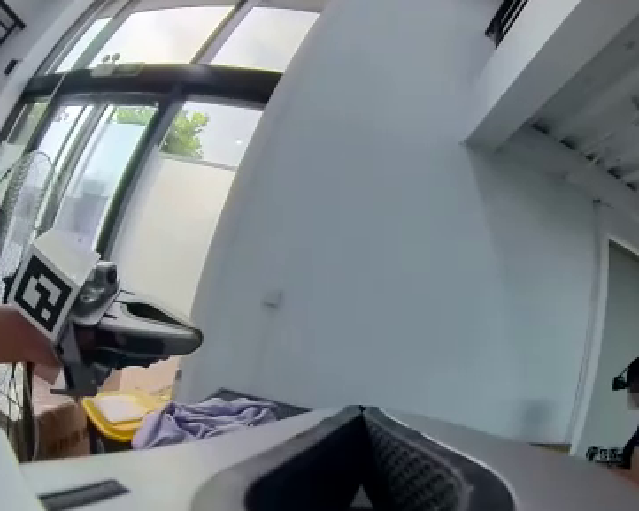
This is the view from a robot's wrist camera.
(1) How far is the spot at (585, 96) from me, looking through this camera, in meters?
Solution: 0.891 m
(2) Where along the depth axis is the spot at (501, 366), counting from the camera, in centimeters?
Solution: 113.9 cm
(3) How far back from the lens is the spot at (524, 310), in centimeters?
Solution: 118.5 cm
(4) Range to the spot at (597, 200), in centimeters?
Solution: 128.0 cm
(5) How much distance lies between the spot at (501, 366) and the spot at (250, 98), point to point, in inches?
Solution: 93.5 in
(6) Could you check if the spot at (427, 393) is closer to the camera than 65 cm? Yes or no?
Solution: no
